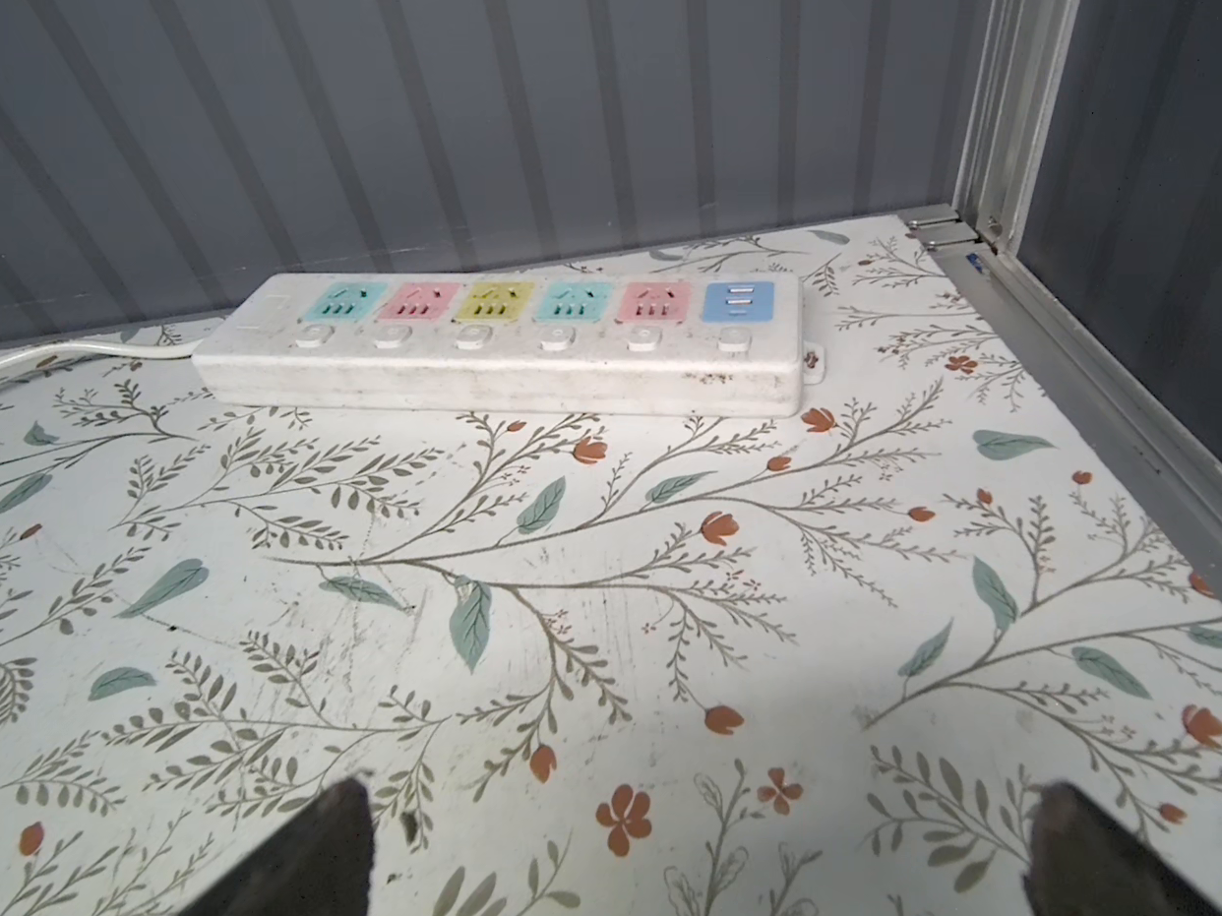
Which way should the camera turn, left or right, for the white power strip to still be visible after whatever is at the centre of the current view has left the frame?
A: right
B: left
B
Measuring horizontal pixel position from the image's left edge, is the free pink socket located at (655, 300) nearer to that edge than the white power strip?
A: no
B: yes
A
